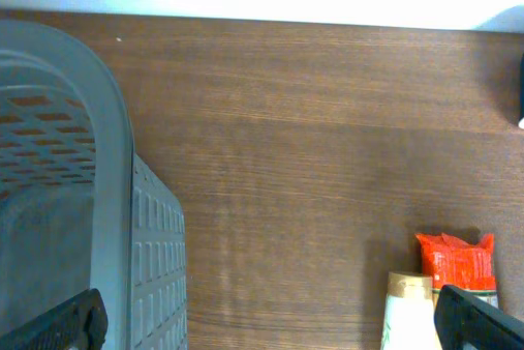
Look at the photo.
(1) Forward distance along the approach axis, fingertips to the red-topped packet, in millimetres?
Solution: Along the tool axis, the red-topped packet sits beyond the tool tip by 235 mm.
(2) how much do we shift the wrist sideways to center the fingers on the grey plastic basket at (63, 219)
(Unit: millimetres)
Solution: The TCP must translate sideways to align with the grey plastic basket, by 271 mm left.
(3) In the left-right direction, how far is the red-topped packet from the fingers, in millimetres?
Solution: The left/right displacement of the red-topped packet relative to the tool tip is 210 mm right.
(4) Measured only along the gripper's pointing direction, how far away from the fingertips is the grey plastic basket, in millimetres?
Solution: Measured along the approach axis, the fingertips are short of the grey plastic basket by 297 mm.
